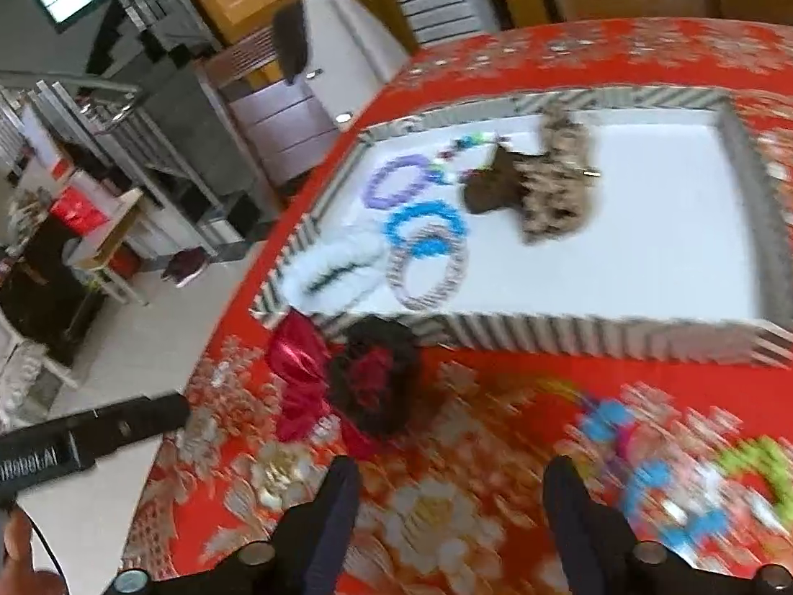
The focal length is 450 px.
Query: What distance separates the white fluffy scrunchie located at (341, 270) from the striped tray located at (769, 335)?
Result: 10.0 in
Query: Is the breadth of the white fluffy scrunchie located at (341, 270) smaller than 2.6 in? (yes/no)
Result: yes
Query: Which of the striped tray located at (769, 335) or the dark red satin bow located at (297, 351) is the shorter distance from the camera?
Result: the striped tray
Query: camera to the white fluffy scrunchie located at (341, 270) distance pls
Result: 11.4 in
